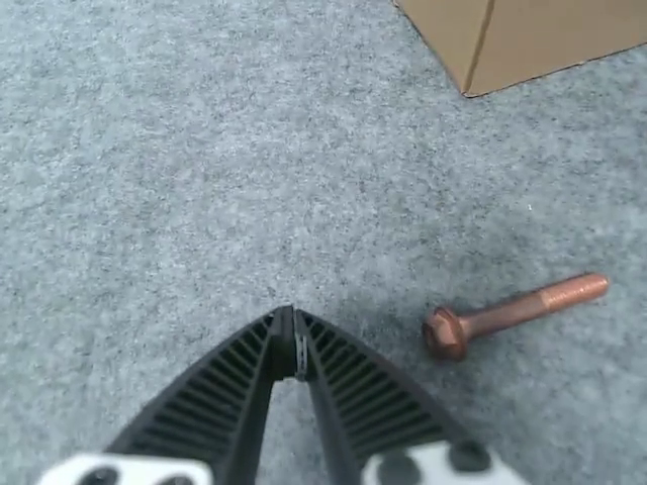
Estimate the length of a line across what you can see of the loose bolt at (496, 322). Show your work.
Real span ≈ 6.1 cm
Edge pixels: (425, 339), (575, 304)
Span in the image = √((575 - 425)² + (339 - 304)²) = 154 px
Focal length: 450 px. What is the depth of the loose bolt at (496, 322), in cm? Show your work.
Depth = focal length · real span / span in the image = 450 · 6.1 / 154 = 17.8 cm
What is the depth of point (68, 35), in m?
0.28
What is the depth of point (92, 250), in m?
0.20
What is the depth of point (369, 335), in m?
0.18
